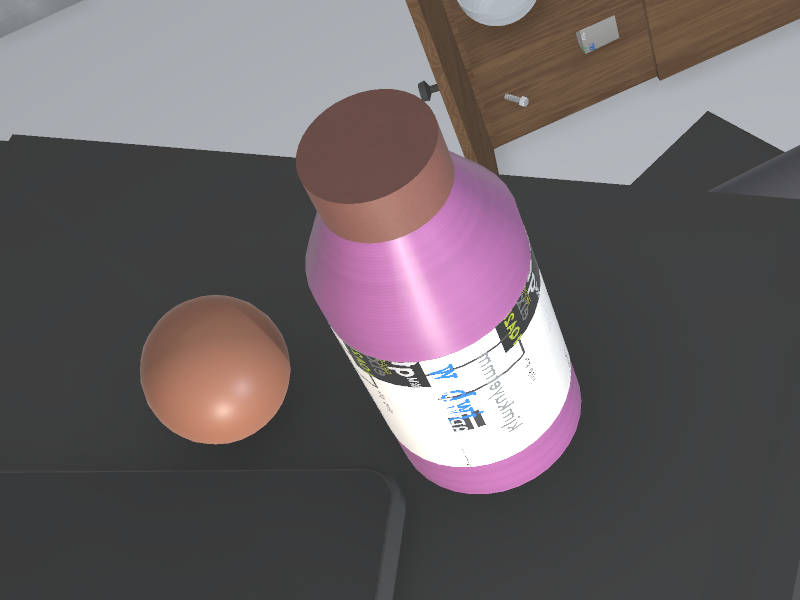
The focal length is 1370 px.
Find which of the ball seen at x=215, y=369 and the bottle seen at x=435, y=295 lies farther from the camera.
The ball
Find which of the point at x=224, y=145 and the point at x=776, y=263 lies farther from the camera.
The point at x=224, y=145
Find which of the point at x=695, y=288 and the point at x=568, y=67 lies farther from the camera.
The point at x=568, y=67
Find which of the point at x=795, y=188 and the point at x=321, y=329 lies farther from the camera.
The point at x=795, y=188
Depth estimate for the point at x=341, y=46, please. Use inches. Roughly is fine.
100 inches
